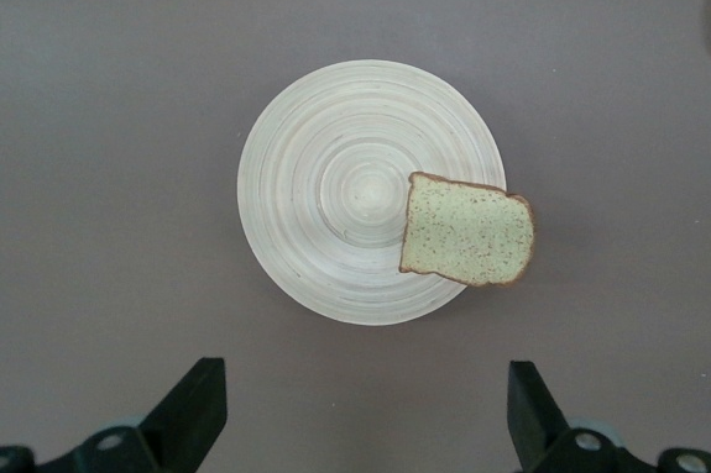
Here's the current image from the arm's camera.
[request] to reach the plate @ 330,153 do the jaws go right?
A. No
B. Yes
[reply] A.
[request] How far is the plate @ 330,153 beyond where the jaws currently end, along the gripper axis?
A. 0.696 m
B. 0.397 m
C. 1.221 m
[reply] B.
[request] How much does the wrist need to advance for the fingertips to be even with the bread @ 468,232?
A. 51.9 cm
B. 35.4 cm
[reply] B.
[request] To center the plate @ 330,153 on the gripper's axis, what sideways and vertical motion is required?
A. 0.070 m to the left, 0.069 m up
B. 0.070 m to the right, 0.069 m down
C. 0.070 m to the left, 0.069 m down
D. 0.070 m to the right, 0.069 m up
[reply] A.
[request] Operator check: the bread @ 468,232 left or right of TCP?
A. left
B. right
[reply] B.
